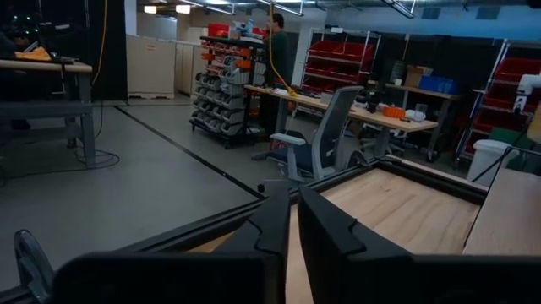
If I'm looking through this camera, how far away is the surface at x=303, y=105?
Approx. 2.34 metres.
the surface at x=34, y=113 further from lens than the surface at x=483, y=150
No.
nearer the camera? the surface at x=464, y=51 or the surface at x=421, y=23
The surface at x=464, y=51.
